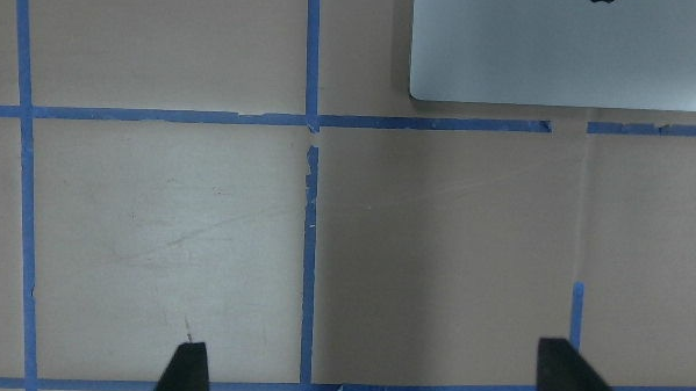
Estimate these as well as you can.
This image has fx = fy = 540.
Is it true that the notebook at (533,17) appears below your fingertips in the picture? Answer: No
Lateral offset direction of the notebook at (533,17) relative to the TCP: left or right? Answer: Right
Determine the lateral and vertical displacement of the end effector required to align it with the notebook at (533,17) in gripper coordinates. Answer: Right: 6.2 inches, up: 5.6 inches
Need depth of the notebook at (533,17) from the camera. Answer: 17.6 inches
